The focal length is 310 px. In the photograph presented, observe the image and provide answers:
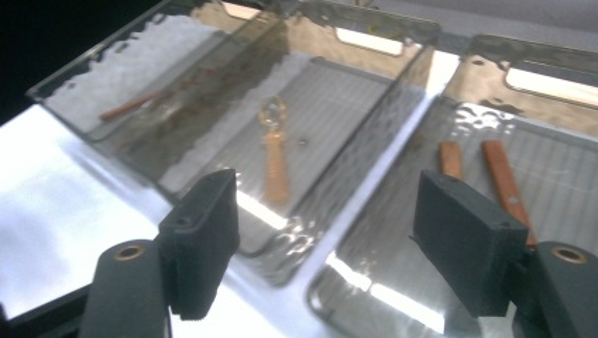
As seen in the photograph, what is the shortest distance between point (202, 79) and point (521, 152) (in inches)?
12.06

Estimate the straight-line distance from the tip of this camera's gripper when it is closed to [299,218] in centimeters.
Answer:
9.3

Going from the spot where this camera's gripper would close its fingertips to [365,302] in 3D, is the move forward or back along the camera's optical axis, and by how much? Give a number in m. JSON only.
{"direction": "forward", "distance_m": 0.108}

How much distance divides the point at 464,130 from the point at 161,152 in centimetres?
29.3

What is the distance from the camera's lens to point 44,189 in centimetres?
34.5

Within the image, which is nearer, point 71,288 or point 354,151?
point 354,151

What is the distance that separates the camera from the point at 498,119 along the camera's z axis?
295mm

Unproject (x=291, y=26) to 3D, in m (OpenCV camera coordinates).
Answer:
(-0.008, -0.164, 0.350)

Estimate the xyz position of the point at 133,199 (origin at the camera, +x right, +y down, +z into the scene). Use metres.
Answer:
(-0.170, 0.031, 0.314)

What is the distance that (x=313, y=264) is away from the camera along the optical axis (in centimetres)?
24.5

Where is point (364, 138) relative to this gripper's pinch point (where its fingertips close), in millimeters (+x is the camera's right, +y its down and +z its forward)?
(42, -30, 123)

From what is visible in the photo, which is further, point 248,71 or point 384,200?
point 248,71

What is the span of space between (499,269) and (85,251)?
13.17 inches

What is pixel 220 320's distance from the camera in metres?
0.232

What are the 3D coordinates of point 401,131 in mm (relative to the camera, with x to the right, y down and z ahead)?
(102, -37, 305)

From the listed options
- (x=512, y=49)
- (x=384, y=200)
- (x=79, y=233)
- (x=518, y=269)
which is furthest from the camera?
(x=79, y=233)

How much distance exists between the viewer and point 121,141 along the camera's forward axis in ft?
0.885

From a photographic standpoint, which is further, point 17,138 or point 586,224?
point 17,138

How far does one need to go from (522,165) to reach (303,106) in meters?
0.218

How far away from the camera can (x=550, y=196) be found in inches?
9.60

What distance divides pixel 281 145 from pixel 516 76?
0.221 metres

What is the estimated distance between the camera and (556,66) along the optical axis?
241mm

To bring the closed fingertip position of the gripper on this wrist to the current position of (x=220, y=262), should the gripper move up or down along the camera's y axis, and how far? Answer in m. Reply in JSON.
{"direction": "down", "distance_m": 0.018}

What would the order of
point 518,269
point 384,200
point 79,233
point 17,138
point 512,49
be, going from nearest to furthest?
point 518,269 → point 384,200 → point 512,49 → point 79,233 → point 17,138

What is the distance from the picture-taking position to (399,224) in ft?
0.820

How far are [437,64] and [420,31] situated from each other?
0.073 m

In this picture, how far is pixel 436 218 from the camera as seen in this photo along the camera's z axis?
3.49 inches
